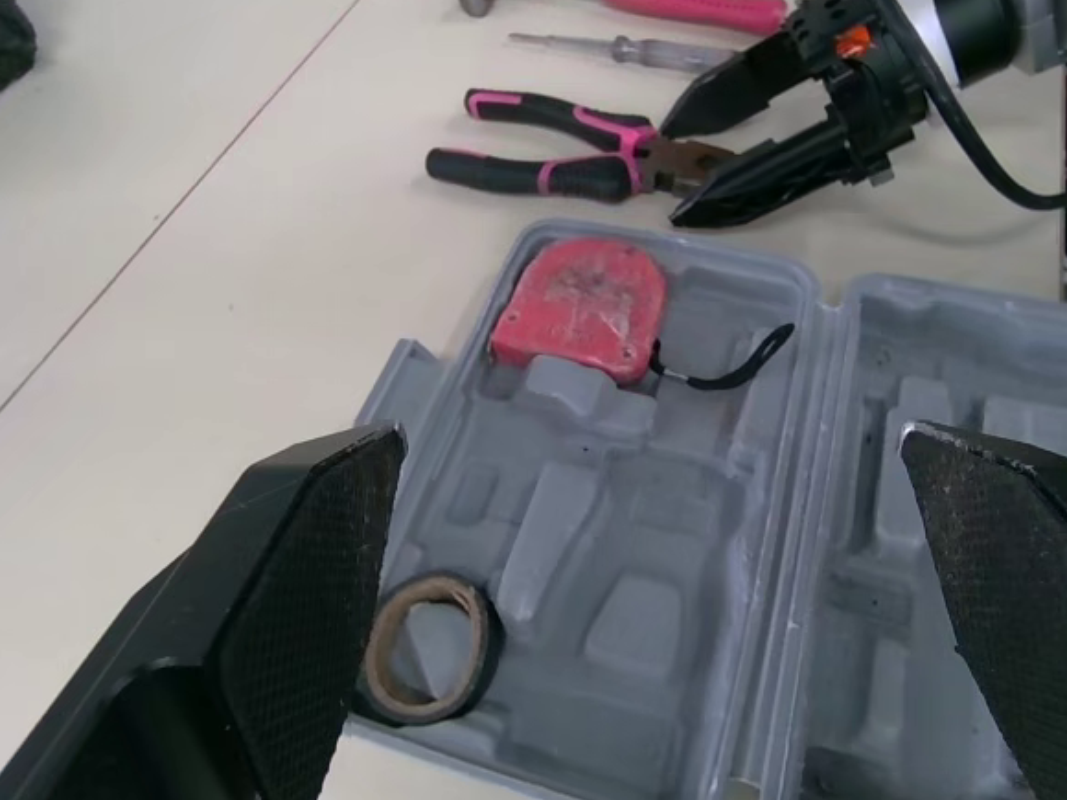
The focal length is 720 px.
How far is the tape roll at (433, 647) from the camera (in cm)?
19.7
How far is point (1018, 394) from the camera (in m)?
0.253
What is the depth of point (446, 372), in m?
0.260
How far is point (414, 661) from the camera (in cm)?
21.4
